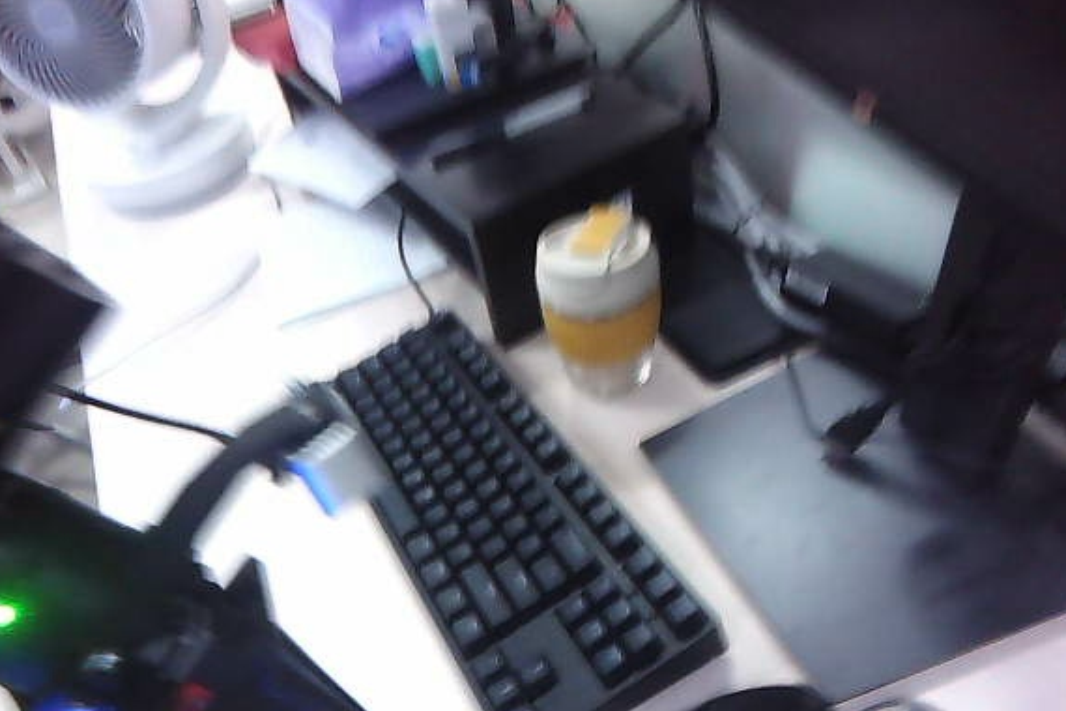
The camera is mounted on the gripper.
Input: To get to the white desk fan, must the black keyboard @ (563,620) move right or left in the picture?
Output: left
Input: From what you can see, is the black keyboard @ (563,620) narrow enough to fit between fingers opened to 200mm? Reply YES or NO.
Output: YES
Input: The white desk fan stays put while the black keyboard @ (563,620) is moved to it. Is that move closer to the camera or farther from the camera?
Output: farther
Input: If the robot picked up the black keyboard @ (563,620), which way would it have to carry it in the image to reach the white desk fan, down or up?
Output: up
